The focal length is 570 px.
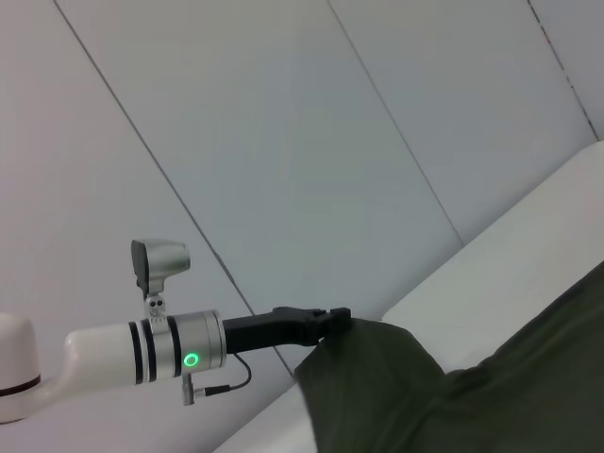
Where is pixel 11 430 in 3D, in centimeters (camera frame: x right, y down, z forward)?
(-37.5, 25.6, 73.2)

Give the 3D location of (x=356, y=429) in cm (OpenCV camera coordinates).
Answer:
(4.8, 19.7, 56.3)

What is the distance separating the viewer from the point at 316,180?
0.914 m

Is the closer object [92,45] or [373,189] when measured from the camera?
[92,45]

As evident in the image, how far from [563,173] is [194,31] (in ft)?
2.291

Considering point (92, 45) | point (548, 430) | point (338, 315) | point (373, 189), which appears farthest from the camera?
point (373, 189)

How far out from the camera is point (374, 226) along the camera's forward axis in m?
0.956

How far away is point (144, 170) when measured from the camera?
0.802 m

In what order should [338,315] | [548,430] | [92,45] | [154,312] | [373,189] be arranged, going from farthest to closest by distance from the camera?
[373,189] → [92,45] → [338,315] → [154,312] → [548,430]

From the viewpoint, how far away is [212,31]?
84.4 cm

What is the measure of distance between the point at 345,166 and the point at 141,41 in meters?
0.361

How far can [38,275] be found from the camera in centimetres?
74.5

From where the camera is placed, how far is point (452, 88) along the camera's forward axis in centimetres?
102.3

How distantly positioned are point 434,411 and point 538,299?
0.212m

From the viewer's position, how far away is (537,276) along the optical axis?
28.68 inches

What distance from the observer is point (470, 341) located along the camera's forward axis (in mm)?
671

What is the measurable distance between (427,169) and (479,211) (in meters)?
0.133

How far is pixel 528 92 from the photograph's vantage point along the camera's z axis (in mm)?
1085

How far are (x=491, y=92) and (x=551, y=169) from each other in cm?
19.6

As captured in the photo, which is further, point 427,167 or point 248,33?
point 427,167

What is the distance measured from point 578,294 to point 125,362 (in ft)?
1.481

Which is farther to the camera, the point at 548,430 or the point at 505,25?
the point at 505,25

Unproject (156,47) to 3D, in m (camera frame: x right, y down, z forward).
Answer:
(-0.212, -0.256, 0.810)
